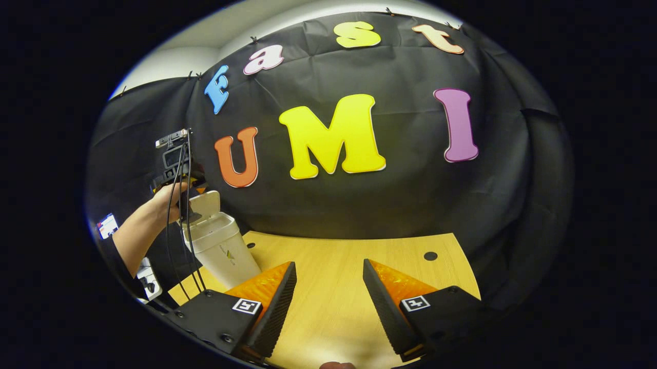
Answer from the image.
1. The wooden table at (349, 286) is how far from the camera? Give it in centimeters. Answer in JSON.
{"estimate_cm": 46.0}
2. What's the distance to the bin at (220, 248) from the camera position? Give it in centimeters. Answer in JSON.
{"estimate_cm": 42.0}
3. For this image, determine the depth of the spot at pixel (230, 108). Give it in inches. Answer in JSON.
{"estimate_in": 25.5}
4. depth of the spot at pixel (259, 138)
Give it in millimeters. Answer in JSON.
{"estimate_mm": 638}
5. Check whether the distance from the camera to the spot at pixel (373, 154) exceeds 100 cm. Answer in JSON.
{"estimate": false}
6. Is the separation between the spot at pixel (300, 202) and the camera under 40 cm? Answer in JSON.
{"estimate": false}
